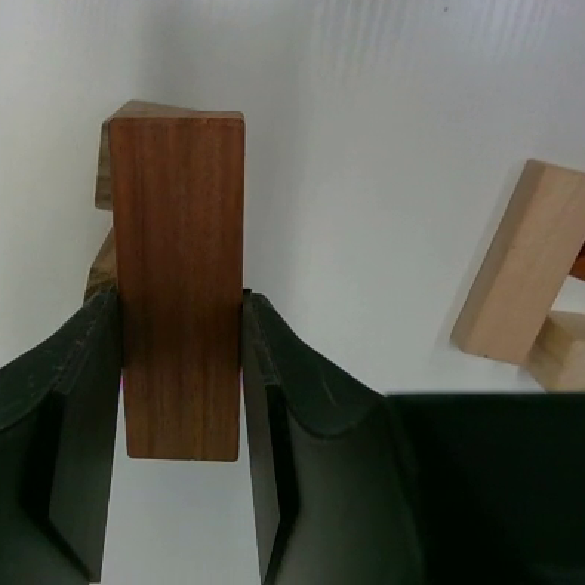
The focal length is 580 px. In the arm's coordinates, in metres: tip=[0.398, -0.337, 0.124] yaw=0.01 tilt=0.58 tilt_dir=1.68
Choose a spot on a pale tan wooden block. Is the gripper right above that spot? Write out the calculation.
Pale tan wooden block: pixel (579, 354)
Spot straight below the gripper: (182, 302)
Error right in the picture ≈ 0.158 m
Error up in the picture ≈ -0.062 m
Picture right, in the arm's axes = (cos(yaw), sin(yaw)) = (cos(0.01), sin(0.01)) = (1.000, 0.010)
Picture up, in the arm's axes = (-sin(yaw), cos(yaw)) = (-0.010, 1.000)
Move = error right × picture right + error up × picture up = 0.158 × (1.000, 0.010) + (-0.062) × (-0.010, 1.000) = (0.159, -0.060) m
Target = tip + move = (0.398, -0.337) + (0.159, -0.060) = (0.557, -0.397) m
Distance to move = √(0.159² + (-0.060)²) = 0.170 m
Lined up (within 0.02 m)? 0.170 ≥ 0.02, so no
